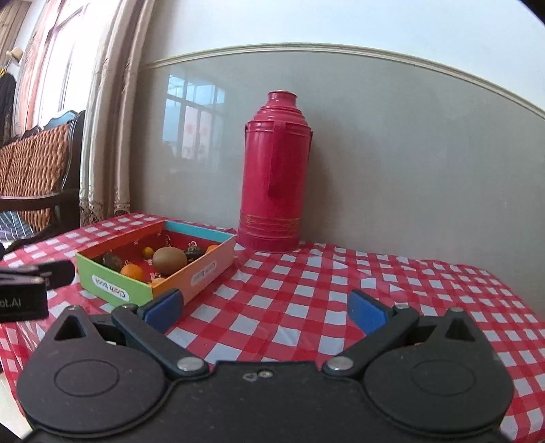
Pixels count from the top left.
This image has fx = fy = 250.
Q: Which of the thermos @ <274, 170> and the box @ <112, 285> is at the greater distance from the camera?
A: the thermos
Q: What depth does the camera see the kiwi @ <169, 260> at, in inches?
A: around 15.3 in
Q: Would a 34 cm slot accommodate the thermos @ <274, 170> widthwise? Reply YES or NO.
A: YES
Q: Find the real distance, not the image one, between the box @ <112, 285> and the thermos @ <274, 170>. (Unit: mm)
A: around 355 mm
